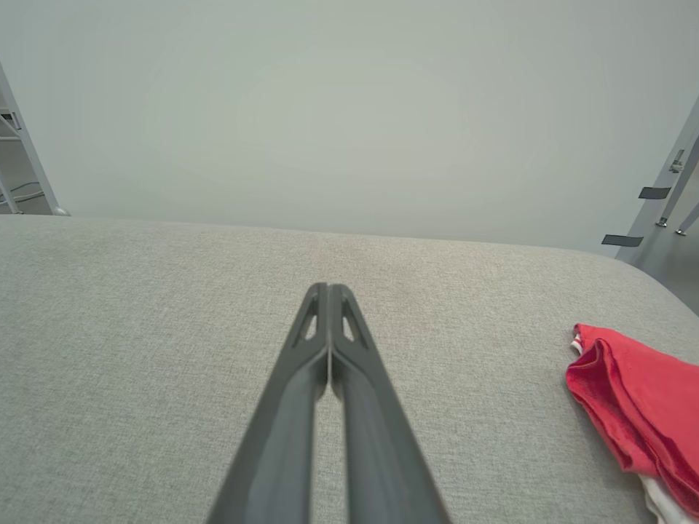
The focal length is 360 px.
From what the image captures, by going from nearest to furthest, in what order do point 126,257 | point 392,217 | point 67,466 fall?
1. point 67,466
2. point 126,257
3. point 392,217

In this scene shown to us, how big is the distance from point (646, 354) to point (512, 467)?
0.438 ft

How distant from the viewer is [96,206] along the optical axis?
74.9 cm

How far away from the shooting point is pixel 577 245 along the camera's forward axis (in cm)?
69.6

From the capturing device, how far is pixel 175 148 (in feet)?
2.159

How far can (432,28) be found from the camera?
521 mm

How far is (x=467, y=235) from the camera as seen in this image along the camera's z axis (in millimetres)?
704

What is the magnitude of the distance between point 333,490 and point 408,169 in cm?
53.8

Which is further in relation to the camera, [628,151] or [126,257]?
[628,151]

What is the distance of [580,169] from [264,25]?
560mm

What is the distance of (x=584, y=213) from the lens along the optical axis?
66.0 centimetres

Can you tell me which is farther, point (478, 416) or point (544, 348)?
point (544, 348)

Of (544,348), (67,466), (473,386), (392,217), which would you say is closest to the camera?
(67,466)

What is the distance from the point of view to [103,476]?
201mm

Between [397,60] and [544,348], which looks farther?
[397,60]

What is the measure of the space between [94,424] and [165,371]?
56mm

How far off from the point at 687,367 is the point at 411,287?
21.6cm

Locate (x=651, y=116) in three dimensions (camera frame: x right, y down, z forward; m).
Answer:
(0.456, -0.221, 0.562)

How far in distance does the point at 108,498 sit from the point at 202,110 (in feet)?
1.967

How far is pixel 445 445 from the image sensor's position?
0.778 ft

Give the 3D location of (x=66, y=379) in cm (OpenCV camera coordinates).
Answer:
(-21.6, 9.0, 25.0)

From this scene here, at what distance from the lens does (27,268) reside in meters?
0.360

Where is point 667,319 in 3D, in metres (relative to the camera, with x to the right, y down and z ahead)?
(0.324, 0.059, 0.383)
